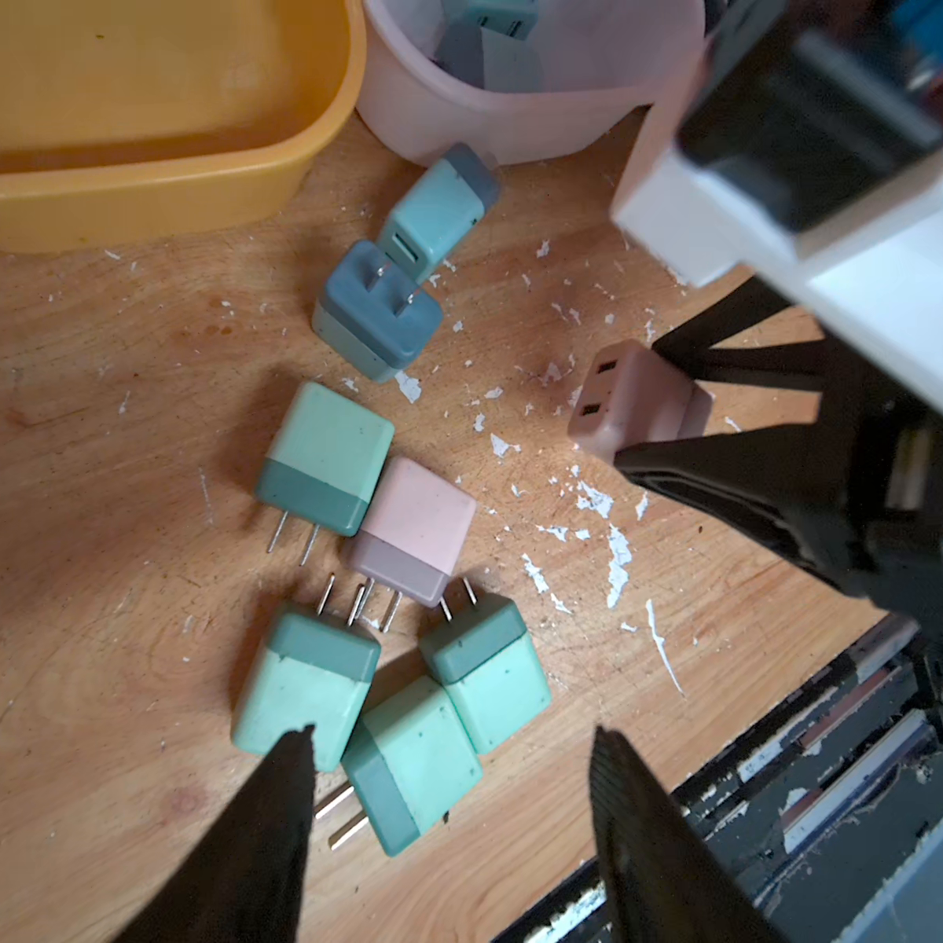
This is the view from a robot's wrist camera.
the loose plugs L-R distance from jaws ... Left 0.05 meters
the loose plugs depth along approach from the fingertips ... 0.11 meters
